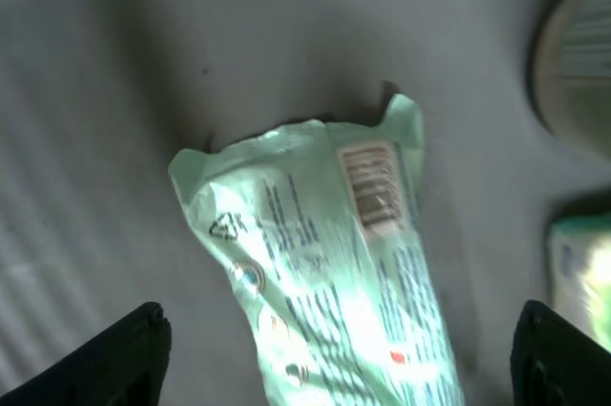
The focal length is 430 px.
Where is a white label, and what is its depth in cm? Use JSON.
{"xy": [368, 159], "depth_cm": 13.3}
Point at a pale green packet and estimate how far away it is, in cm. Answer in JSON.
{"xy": [312, 238], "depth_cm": 13.0}
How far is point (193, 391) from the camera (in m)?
0.171
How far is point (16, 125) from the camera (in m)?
0.139
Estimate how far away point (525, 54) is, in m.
0.146
